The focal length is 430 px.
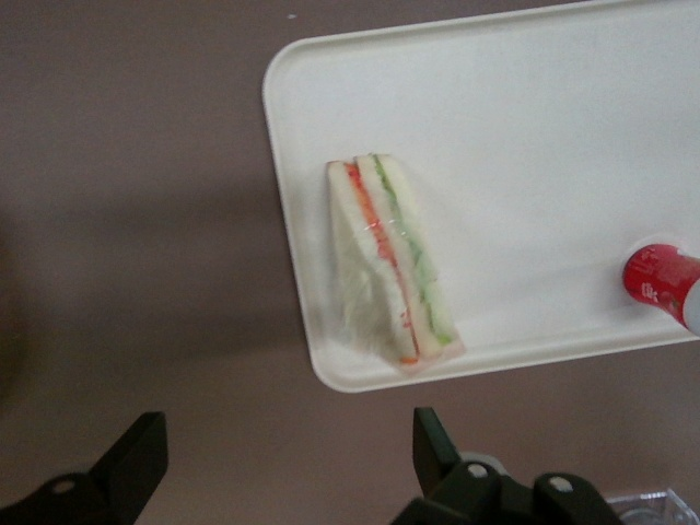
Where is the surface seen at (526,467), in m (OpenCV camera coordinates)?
(0.164, 0.188, 0.398)

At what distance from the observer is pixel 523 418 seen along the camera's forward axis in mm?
381

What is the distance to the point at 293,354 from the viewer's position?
0.350 metres

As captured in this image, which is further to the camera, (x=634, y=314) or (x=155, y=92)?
(x=634, y=314)

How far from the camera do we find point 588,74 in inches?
11.53

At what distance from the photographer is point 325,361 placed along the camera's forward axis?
1.148ft

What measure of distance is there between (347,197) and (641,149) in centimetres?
22.1

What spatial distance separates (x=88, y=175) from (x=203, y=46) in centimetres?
12.2

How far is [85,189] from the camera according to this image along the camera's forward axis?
0.986 feet

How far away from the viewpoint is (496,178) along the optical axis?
312 mm

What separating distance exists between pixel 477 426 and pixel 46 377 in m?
0.368

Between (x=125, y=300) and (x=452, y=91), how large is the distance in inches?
11.35

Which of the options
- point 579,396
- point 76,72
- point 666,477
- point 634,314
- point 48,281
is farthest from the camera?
point 666,477

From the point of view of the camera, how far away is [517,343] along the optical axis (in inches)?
13.98

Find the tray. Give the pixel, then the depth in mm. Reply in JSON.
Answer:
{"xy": [525, 131], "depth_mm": 302}

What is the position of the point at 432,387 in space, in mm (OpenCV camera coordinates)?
(69, 103, 366)

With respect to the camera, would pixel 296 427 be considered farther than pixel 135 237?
Yes

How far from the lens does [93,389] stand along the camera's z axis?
1.148 feet
